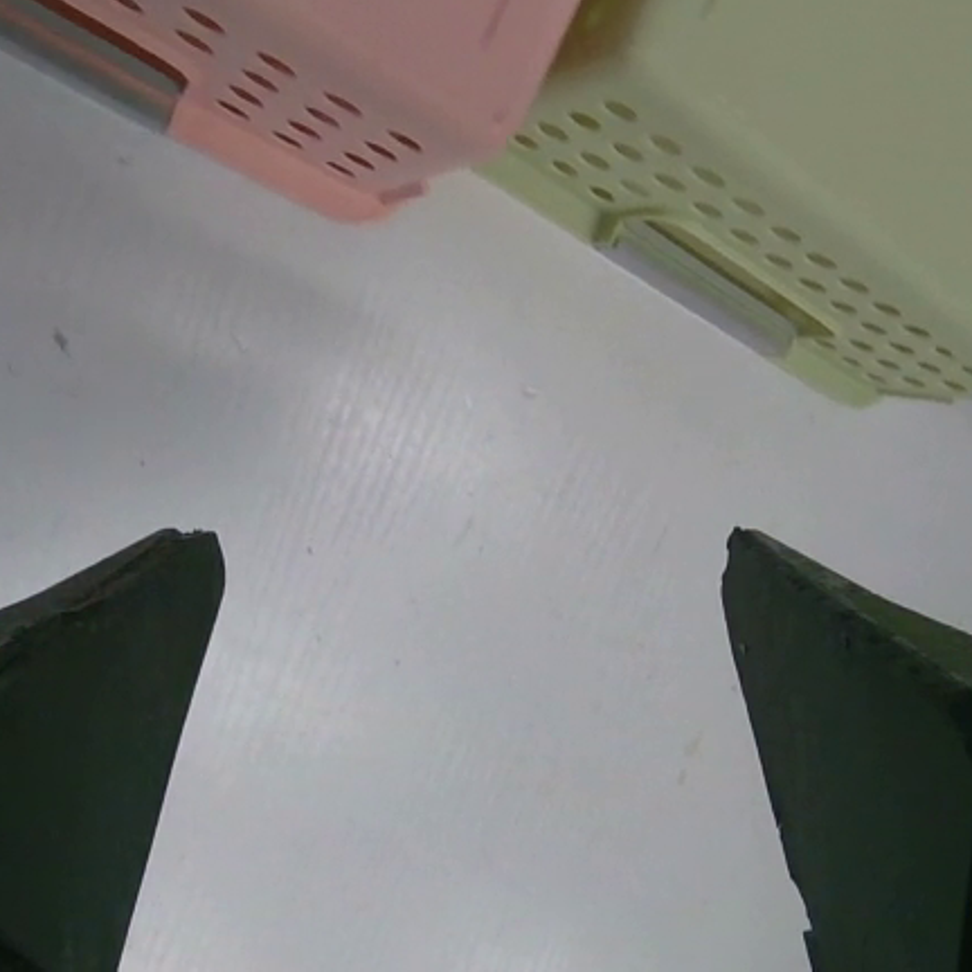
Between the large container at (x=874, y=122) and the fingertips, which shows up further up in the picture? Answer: The large container at (x=874, y=122)
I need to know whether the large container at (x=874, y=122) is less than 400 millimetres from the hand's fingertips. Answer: Yes
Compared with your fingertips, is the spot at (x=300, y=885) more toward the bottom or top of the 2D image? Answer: Bottom
